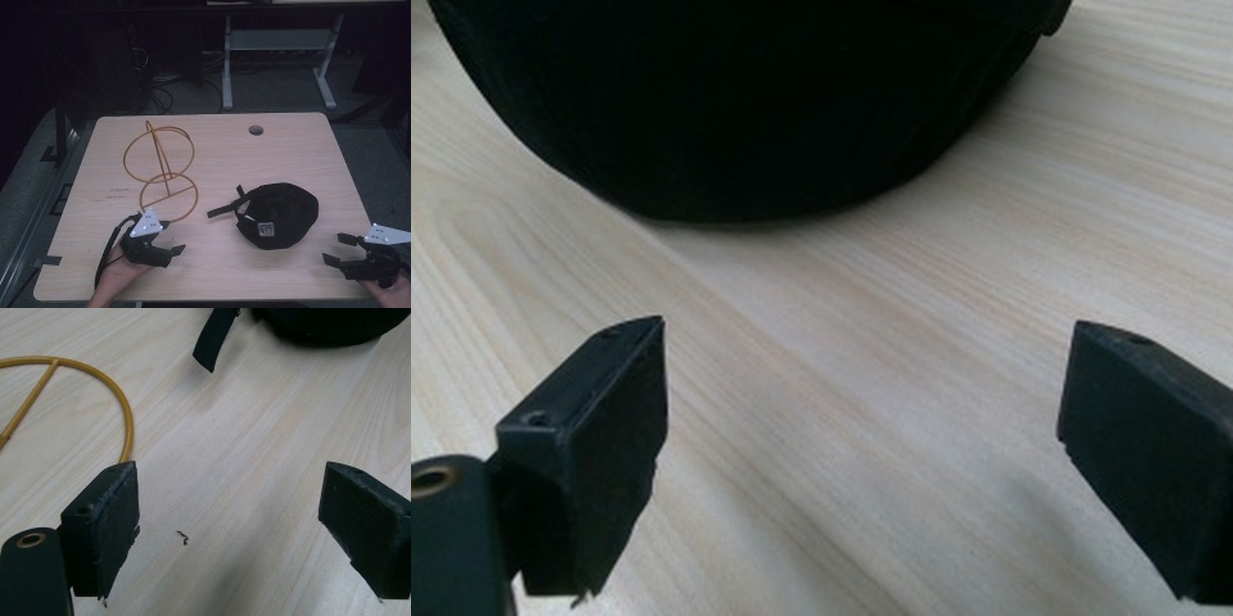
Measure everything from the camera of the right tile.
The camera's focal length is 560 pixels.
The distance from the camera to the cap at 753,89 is 0.133 meters.
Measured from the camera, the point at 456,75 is 0.272 meters away.
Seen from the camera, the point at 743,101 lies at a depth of 0.135 meters.
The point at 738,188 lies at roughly 0.156 meters from the camera.
